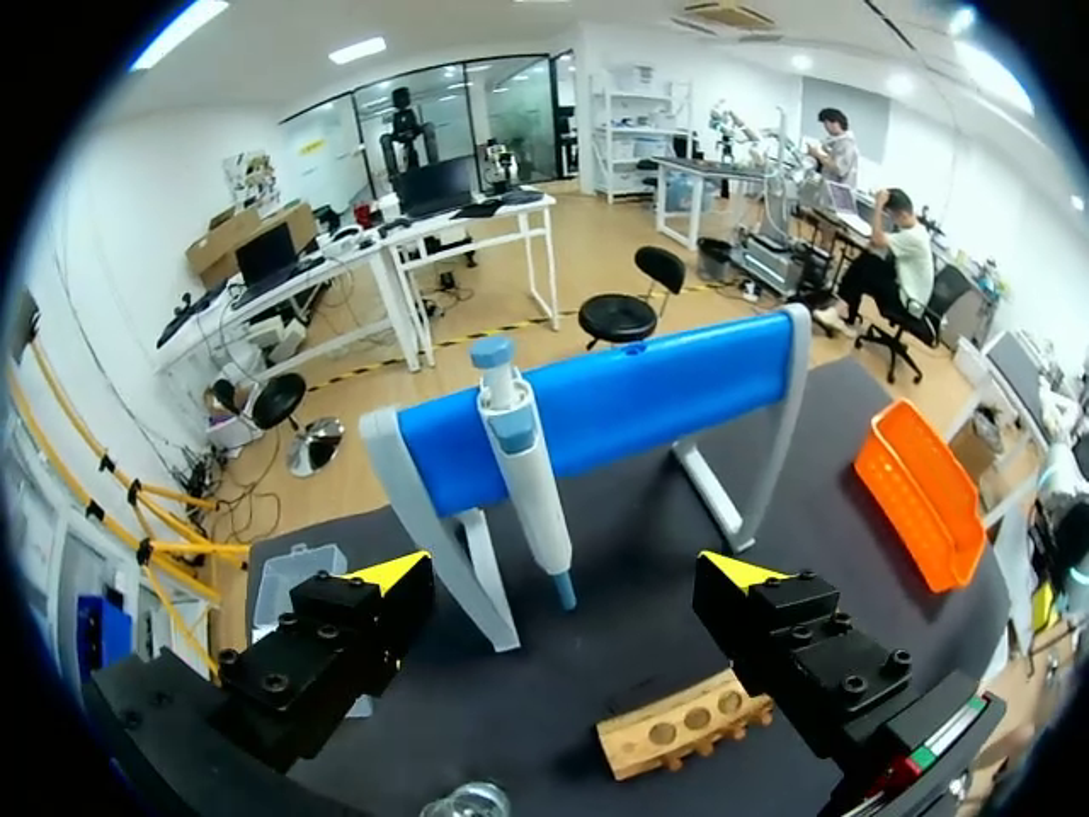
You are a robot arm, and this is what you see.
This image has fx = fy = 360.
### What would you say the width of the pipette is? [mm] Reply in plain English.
My estimate is 23 mm.

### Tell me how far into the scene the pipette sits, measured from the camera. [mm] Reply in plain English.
Maybe 161 mm.

